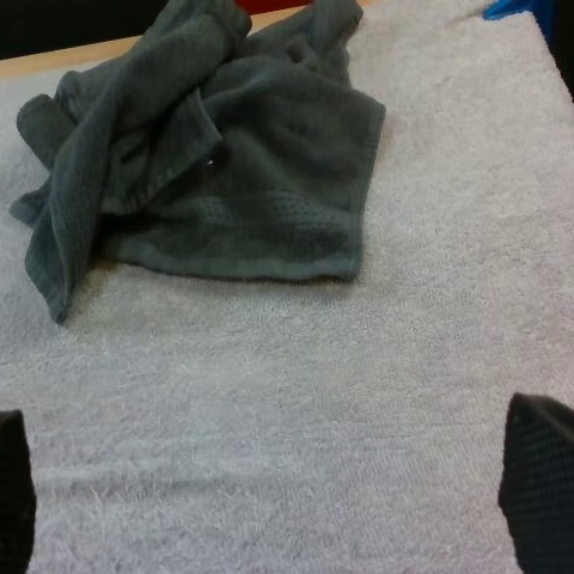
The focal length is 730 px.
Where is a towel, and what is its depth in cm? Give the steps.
Position in the image: (208, 154)
Endpoints: (51, 171), (382, 120)
Size in pixels = √((382 - 51)² + (171 - 120)²) = 335 px
Physical size ≈ 22.2 cm
Distance from the camera = focal length × physical size / size in pixels = 730 × 22.2 / 335 = 48.4 cm
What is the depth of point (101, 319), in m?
0.450
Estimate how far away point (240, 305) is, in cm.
43.2
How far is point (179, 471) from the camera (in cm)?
36.6
